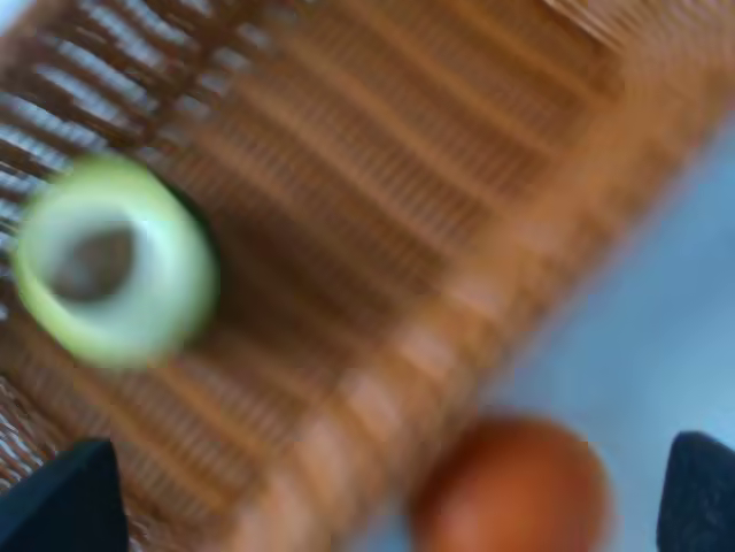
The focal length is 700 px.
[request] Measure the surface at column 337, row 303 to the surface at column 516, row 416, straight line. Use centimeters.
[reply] 8
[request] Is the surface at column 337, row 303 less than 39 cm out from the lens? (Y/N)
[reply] Y
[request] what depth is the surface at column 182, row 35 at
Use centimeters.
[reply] 28
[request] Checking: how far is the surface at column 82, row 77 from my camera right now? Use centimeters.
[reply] 27
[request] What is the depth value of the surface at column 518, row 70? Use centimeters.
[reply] 28
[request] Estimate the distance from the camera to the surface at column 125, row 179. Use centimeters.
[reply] 25
